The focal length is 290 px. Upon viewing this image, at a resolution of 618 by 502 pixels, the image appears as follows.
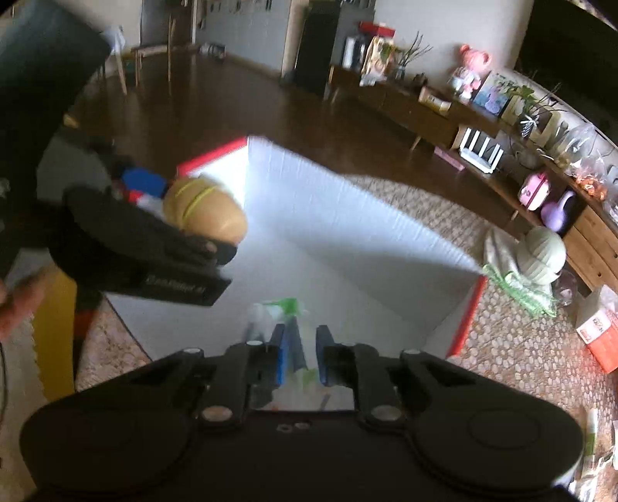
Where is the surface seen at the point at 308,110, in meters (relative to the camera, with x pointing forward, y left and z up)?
(2.002, -0.042, 1.184)

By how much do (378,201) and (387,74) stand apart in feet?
7.088

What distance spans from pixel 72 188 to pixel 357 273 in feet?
0.890

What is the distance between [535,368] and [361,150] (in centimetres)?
161.5

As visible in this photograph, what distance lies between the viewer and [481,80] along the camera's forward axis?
1.310 m

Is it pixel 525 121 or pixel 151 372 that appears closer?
pixel 151 372

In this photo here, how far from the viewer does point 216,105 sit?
1921 mm

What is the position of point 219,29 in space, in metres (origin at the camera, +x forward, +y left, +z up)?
(3.002, 1.215, 3.386)

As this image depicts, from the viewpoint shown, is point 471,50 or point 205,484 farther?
point 471,50

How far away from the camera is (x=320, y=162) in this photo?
4.883ft

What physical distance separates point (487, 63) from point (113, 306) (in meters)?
2.112

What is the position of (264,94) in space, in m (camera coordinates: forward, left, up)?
(2.167, 0.332, 1.462)

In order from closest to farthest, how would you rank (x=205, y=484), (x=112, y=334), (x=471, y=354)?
(x=205, y=484)
(x=112, y=334)
(x=471, y=354)

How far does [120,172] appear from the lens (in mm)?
160

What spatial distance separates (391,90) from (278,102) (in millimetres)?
916

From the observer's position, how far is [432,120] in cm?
149.3

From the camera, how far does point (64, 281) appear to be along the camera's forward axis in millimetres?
573

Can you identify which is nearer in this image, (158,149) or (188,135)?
(158,149)

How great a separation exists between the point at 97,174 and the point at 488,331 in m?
0.407

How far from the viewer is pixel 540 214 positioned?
3.890 ft

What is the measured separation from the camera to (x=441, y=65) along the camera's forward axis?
4.912ft

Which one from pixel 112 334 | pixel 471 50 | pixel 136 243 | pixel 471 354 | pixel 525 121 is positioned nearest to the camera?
pixel 136 243

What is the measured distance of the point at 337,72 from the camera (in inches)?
74.98
